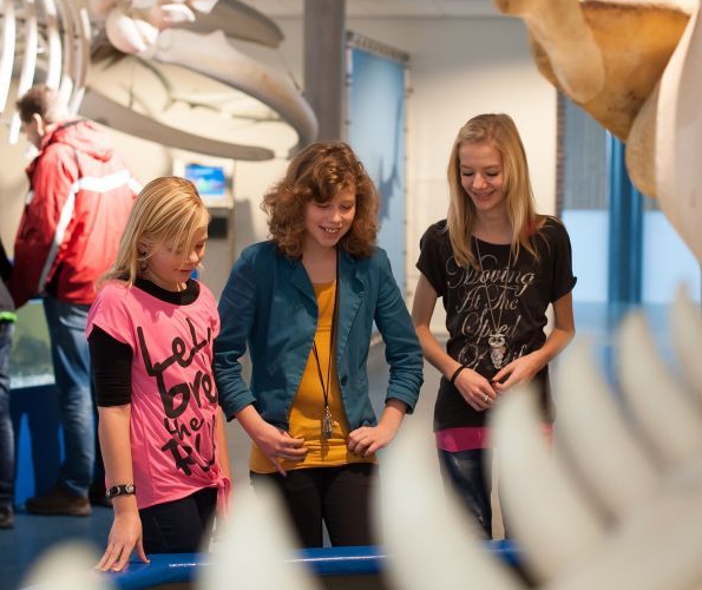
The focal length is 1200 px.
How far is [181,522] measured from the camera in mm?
2507

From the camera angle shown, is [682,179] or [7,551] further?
[7,551]

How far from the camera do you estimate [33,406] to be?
496 cm

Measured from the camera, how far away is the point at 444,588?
50 cm

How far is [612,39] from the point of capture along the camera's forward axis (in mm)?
1738

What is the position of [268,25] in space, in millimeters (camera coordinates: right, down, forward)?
(-565, -1844, 8191)

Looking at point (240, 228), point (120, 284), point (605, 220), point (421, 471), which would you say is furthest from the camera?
point (605, 220)

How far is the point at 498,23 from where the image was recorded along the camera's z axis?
11.9 m

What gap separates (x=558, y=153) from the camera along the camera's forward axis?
12084mm

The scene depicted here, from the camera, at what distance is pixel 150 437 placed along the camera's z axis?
243 cm

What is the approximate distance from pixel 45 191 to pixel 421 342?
6.63 feet

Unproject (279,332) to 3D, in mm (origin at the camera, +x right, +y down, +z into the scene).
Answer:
(-155, 80, 2578)

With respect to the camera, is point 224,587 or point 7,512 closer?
point 224,587

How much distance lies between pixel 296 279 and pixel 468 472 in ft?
1.94

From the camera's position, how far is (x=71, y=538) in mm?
4275

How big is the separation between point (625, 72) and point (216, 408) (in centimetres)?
118

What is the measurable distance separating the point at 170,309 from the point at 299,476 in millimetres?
454

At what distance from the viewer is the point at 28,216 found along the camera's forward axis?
4.44 metres

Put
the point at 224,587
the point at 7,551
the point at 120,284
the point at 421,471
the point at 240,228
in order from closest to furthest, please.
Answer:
the point at 224,587 → the point at 421,471 → the point at 120,284 → the point at 7,551 → the point at 240,228

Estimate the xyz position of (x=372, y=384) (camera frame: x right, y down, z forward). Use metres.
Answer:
(0.15, 0.62, 8.31)

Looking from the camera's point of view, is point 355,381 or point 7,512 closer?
point 355,381

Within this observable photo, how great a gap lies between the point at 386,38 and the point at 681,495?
1165cm

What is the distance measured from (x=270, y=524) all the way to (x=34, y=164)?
4.19 meters
